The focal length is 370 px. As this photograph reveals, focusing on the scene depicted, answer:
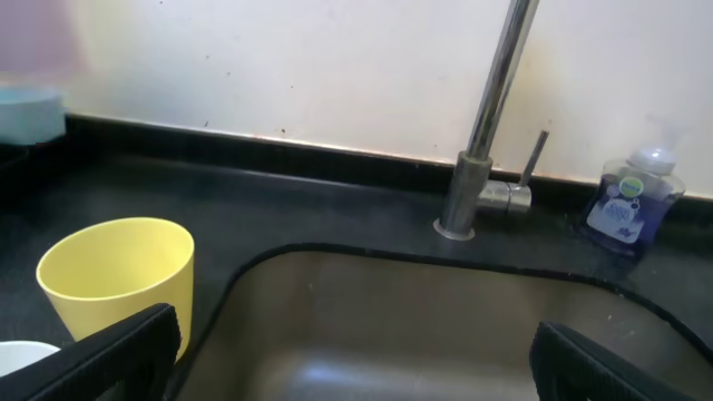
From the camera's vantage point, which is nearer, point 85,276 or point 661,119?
point 85,276

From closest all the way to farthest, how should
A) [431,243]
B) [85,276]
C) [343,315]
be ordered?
[85,276], [343,315], [431,243]

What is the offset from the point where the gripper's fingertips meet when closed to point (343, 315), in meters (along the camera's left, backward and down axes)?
(0.011, -0.189, 0.058)

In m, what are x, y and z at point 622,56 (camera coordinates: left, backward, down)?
(-0.283, -0.384, -0.159)

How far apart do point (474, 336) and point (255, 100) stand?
0.339 m

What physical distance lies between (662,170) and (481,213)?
0.173 meters

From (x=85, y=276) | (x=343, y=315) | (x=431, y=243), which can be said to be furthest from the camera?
(x=431, y=243)

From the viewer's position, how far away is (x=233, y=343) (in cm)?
25.6

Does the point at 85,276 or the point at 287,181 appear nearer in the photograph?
the point at 85,276

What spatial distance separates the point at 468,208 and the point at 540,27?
20.5 cm

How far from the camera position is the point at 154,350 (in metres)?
0.086

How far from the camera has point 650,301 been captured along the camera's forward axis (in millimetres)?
321

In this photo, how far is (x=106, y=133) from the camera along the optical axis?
435mm

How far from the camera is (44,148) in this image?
1.240 feet

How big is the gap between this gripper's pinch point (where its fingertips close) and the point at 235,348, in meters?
0.193

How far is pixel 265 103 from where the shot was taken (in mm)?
426

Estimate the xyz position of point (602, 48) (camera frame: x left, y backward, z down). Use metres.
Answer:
(-0.260, -0.382, -0.166)

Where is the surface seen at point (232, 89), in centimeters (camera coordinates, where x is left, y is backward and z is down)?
(14.4, -42.1, -13.4)

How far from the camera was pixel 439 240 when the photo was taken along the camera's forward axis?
36.5 cm

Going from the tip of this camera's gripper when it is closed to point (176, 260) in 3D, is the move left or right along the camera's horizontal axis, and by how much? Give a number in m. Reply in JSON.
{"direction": "left", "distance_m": 0.116}

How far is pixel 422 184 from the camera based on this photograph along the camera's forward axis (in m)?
0.443

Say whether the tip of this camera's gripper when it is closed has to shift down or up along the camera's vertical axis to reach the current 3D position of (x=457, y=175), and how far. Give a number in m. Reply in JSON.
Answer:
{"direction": "up", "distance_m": 0.058}

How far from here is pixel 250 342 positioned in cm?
26.3

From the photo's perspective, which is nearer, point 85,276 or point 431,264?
point 85,276

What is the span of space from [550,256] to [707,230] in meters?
0.248

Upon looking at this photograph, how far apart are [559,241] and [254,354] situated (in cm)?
32.3

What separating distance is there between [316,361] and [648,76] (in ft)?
1.473
